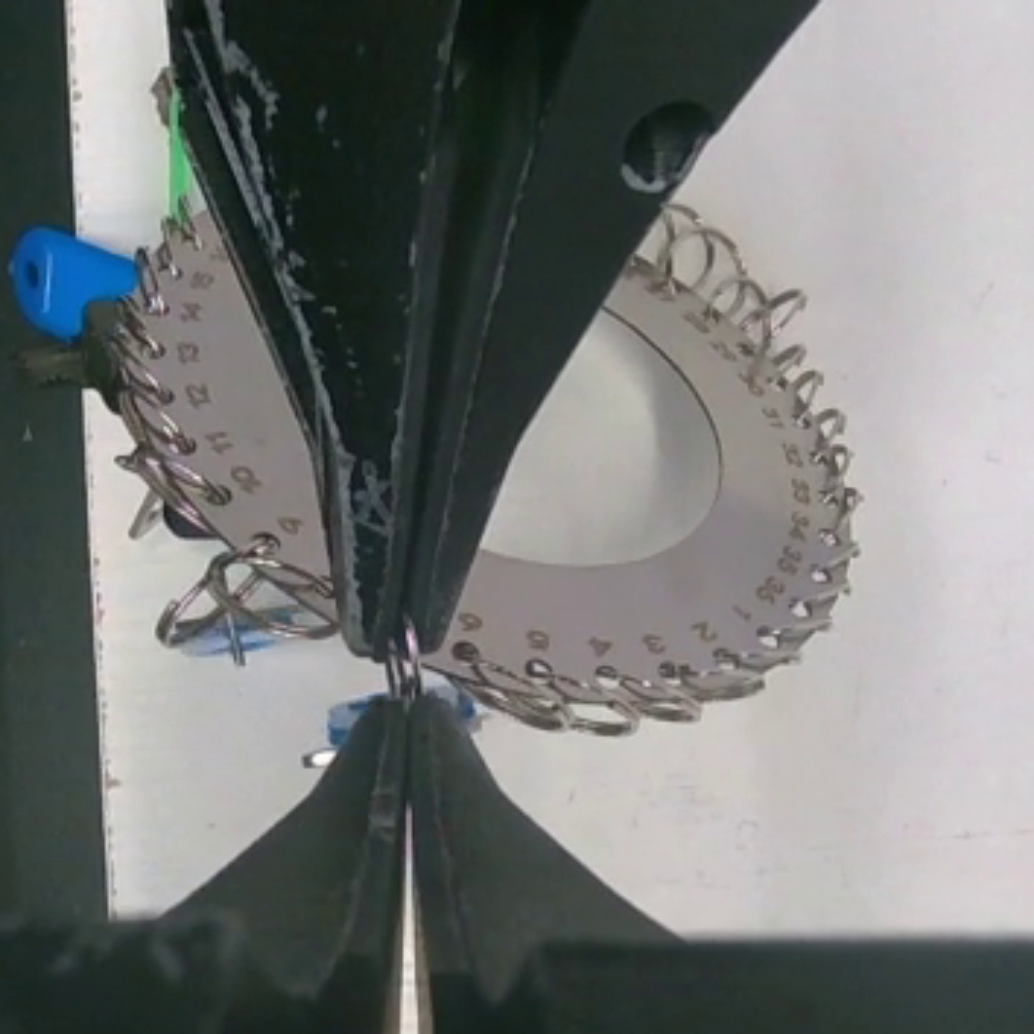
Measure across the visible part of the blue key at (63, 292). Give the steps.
Real span ~ 2.0 cm
Opposite edges: (49, 331), (83, 244)
Span in pixels = sqrt((83 - 49)**2 + (331 - 244)**2) = 93 px
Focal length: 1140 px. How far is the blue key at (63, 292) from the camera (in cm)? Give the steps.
Distance from the camera = focal length * real span / span in pixels = 1140 * 2.0 / 93 = 24.5 cm
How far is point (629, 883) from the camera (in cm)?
25.8
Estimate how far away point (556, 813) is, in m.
0.256
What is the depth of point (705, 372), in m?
0.230
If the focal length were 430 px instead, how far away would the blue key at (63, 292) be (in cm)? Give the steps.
Distance from the camera = focal length * real span / span in pixels = 430 * 2.0 / 93 = 9.2 cm
